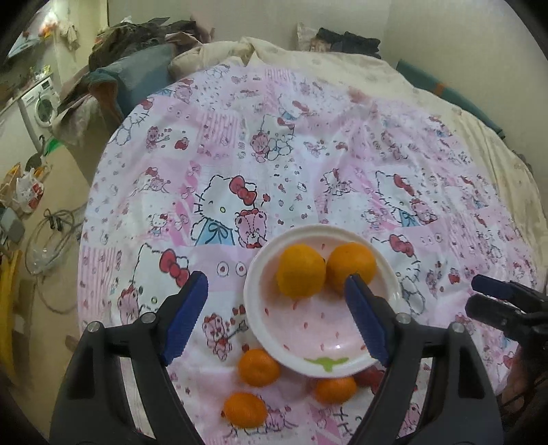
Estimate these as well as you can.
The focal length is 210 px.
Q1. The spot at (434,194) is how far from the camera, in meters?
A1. 0.344 m

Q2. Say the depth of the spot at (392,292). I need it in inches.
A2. 9.3 in

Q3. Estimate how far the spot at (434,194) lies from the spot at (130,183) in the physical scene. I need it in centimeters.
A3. 57.3 cm

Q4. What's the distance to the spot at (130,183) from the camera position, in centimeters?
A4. 28.7 cm

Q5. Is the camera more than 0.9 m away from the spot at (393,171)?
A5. no

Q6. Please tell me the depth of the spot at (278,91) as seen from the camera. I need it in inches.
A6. 19.8 in

